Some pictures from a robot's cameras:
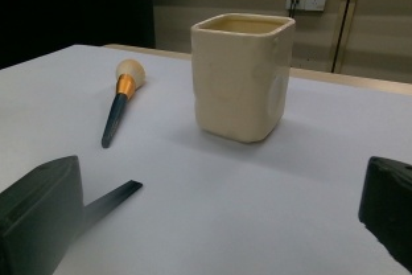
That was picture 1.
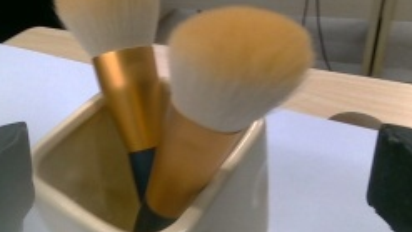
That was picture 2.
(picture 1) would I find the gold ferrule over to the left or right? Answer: Left
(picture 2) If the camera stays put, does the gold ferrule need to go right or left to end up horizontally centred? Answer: Right
